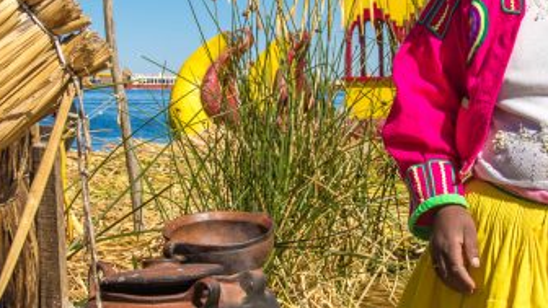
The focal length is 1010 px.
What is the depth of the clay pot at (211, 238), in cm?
310.4
